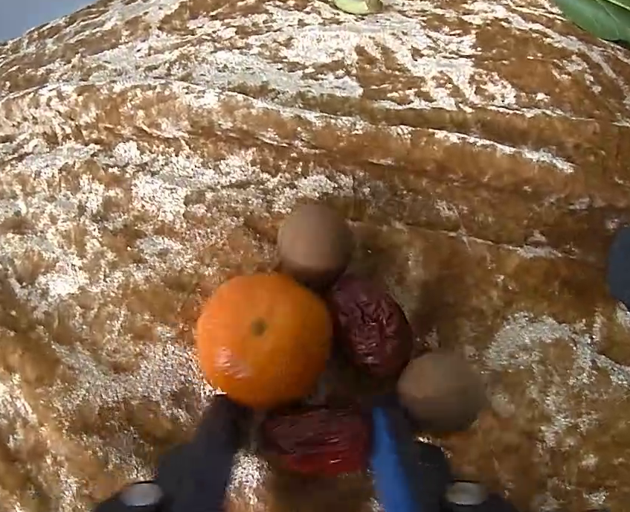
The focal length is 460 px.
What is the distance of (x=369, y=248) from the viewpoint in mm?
134

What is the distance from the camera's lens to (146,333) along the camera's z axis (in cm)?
12.4

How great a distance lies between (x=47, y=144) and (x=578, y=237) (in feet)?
0.651

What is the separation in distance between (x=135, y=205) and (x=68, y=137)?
5.2 centimetres

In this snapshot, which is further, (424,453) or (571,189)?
(571,189)

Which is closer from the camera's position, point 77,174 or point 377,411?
point 377,411

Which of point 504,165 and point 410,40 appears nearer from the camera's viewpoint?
point 504,165

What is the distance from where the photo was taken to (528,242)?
0.134 metres

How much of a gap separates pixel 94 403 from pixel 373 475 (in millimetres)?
79

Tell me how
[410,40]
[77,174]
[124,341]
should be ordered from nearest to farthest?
1. [124,341]
2. [77,174]
3. [410,40]

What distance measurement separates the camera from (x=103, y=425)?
11.0 centimetres

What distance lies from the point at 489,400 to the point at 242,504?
71 mm

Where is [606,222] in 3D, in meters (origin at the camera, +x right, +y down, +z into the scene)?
(0.096, -0.012, 0.128)

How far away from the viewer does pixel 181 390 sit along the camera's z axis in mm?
117

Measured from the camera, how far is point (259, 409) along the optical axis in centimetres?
10.5

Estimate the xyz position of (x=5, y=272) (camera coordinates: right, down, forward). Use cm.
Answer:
(-10.5, 0.4, 13.0)

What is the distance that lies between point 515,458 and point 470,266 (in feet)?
0.187

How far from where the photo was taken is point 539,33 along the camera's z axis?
0.184 m

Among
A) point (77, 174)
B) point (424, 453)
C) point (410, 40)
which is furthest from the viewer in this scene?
point (410, 40)

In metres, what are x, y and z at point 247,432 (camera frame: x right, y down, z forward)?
(-0.018, 0.045, 0.111)

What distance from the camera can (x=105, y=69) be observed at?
0.179 meters

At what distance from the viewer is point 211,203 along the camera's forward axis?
0.461ft

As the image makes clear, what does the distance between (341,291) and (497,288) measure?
0.155 feet
